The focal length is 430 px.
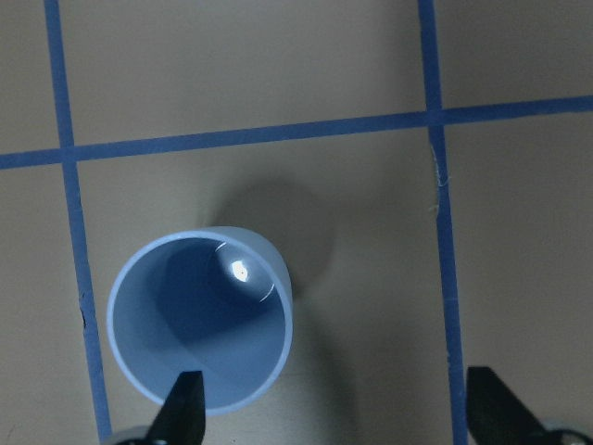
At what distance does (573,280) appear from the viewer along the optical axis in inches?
9.89

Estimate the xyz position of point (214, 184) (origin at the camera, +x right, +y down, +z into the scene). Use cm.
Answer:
(-5.2, -2.2, 25.7)

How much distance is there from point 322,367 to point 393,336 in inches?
1.86

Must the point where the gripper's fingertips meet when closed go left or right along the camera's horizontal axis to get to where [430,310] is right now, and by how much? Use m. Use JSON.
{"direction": "right", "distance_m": 0.065}

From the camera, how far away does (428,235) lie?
0.250m

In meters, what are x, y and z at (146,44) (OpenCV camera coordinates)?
(-0.088, -0.102, 0.245)

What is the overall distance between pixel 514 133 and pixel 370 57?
3.71 inches

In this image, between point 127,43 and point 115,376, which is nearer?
point 127,43

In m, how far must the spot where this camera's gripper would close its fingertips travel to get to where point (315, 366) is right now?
0.108

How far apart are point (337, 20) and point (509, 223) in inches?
6.02

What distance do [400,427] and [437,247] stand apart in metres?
0.117

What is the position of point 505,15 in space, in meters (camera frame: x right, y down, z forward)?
(0.114, -0.115, 0.238)

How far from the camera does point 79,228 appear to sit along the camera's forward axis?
0.855 ft

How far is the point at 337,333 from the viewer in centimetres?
26.1

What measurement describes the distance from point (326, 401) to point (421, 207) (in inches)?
5.24

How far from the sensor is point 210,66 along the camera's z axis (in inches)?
9.66

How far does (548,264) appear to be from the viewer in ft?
0.824

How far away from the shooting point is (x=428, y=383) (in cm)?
26.2

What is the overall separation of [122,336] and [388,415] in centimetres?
17.1

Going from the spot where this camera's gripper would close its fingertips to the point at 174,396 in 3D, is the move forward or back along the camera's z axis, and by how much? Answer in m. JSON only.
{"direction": "back", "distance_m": 0.034}

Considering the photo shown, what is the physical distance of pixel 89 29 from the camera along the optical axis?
247 millimetres

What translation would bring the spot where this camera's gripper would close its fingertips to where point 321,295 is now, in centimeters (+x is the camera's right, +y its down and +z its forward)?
(0.1, -1.4, 9.9)

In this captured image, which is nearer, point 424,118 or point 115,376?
point 424,118

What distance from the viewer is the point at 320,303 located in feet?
0.853
